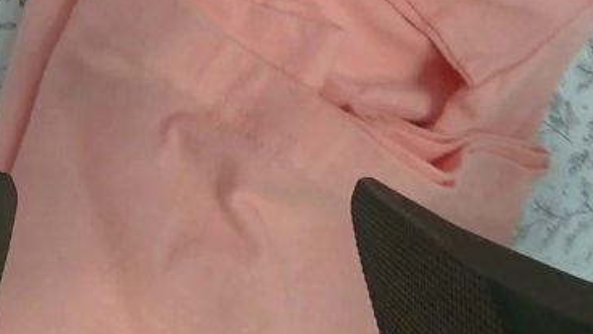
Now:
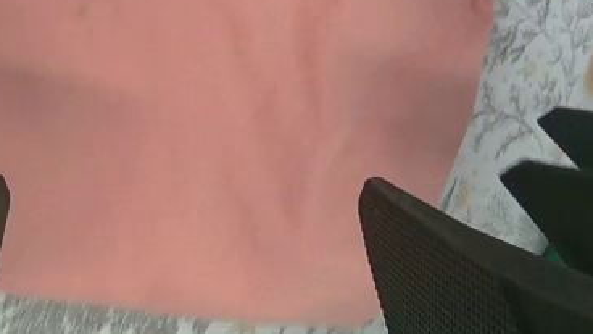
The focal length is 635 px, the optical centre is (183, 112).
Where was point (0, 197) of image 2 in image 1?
on the gripper
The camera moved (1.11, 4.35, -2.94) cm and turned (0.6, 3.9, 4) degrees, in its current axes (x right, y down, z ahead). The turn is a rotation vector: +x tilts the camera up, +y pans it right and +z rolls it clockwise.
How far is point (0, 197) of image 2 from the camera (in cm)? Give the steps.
Same point in image 1: it moves with the camera, so can't triangulate
Depth by eye: about 14.8 cm
